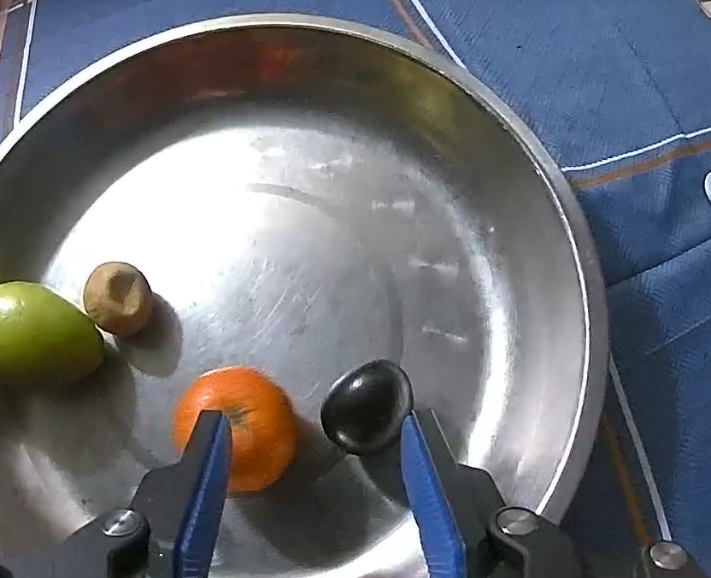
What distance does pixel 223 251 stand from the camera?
7.41 inches

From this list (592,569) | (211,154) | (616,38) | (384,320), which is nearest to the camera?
(592,569)

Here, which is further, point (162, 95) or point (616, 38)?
point (616, 38)

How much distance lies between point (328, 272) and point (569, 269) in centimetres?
8.2

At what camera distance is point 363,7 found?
0.228m

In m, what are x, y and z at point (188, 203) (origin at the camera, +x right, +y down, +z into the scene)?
(-0.065, -0.033, 0.195)

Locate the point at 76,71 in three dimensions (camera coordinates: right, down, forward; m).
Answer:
(-0.135, -0.108, 0.216)

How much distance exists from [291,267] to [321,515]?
86 mm

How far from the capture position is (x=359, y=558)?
15.1 centimetres

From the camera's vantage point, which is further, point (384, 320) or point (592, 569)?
point (384, 320)

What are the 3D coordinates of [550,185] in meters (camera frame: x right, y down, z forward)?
(0.063, -0.033, 0.158)

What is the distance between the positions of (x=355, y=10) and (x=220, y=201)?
11.8 centimetres

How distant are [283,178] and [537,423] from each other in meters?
0.127

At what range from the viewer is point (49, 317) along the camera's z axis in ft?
0.494

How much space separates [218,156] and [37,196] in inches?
3.04

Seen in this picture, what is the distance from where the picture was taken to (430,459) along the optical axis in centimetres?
9.8

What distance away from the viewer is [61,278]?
0.184 meters

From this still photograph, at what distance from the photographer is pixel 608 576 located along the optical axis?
0.068 metres

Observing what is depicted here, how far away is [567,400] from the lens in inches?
5.58

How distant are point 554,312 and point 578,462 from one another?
0.048 m

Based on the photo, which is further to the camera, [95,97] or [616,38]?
[616,38]

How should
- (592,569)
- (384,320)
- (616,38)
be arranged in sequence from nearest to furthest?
(592,569)
(384,320)
(616,38)

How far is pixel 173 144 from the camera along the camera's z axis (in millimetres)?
201
